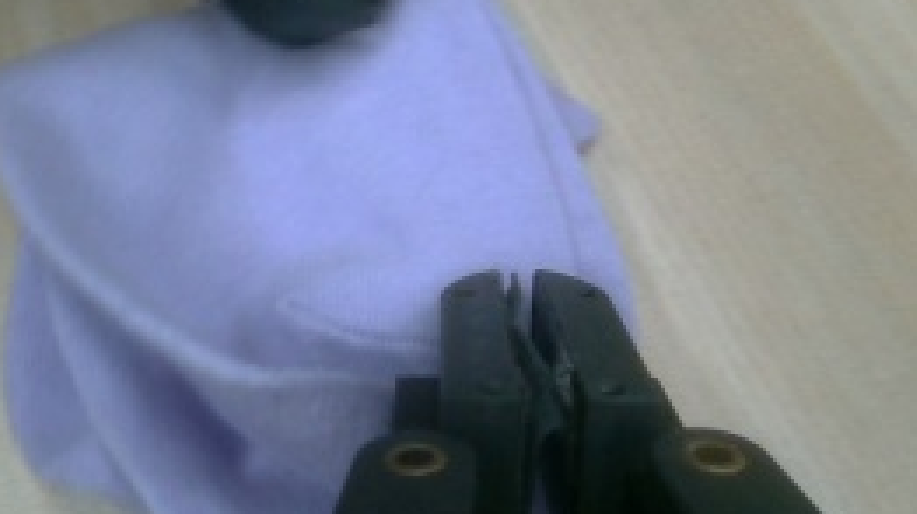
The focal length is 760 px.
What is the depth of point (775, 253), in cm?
12.7
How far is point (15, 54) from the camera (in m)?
0.144
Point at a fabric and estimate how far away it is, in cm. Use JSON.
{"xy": [285, 267], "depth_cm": 10.4}
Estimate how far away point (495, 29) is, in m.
0.120
